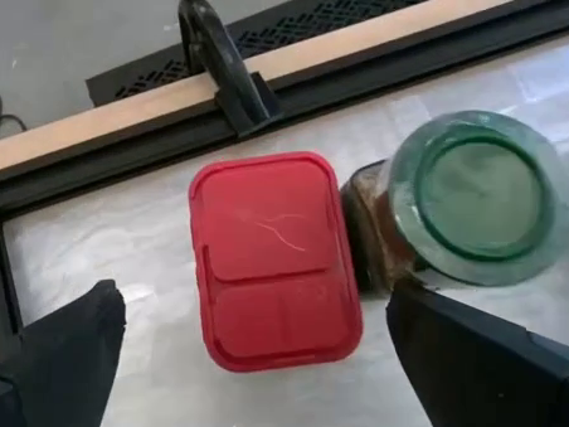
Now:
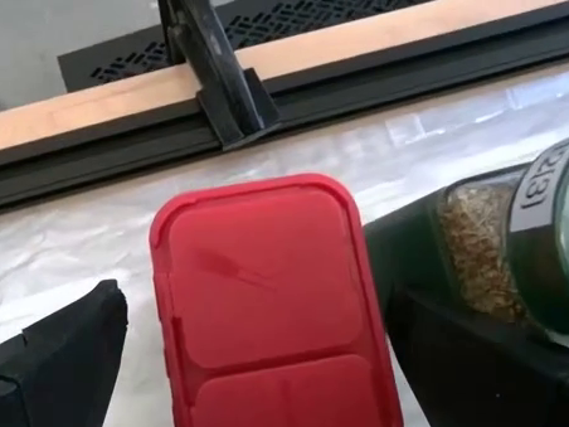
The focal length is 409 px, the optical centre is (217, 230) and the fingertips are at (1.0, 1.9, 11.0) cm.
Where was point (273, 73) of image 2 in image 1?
[275, 75]
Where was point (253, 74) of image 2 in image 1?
[259, 77]
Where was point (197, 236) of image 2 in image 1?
[222, 191]
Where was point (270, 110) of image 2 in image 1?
[274, 103]
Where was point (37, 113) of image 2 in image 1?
[83, 121]
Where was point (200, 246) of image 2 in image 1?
[224, 197]
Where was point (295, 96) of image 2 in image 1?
[295, 91]
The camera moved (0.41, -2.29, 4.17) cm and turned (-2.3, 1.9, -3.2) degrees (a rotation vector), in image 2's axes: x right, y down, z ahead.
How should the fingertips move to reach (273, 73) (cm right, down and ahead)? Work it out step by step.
Match in image 1: (275, 75)
Lens distortion: small
Corrected for the turn = (275, 75) rotated by (2.3, -1.9, 3.2) degrees = (271, 60)
Shift in y = 60 - 73 = -13 px
Pixels from centre = 60 - 230 = -170 px
Depth = (focal length · move down - pixels from centre · move ahead) / shift = (409 · (-2.29) - (-170) · 4.17) / (-13) = (-936.61 - (-708.9)) / (-13) = -227.71 / (-13) = 17.5 cm
Right of the camera = (x - centre x) · depth / focal length = (273 - 217) · 17.5 / 409 = 2.4 cm
Down from the camera = (y - centre y) · depth / focal length = (73 - 230) · 17.5 / 409 = -6.7 cm
From the fingertips = (right, down, depth) - fingertips = (2.4, -6.7, 17.5) - (1.0, 1.9, 11.0) = (1.4, -8.6, 6.5) cm
Between the fingers? no
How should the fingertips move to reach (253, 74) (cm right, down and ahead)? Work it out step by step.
Match in image 1: (259, 77)
Lens distortion: small, but the point shifts too little to triangulate reliably
Estimated depth ≈ 15.9 cm
Right of the camera = (x - centre x) · depth / focal length = (253 - 217) · 15.9 / 409 = 1.4 cm
Down from the camera = (y - centre y) · depth / focal length = (74 - 230) · 15.9 / 409 = -6.1 cm
From the fingertips = (right, down, depth) - fingertips = (1.4, -6.1, 15.9) - (1.0, 1.9, 11.0) = (0.4, -8.0, 4.9) cm
Between the fingers? no
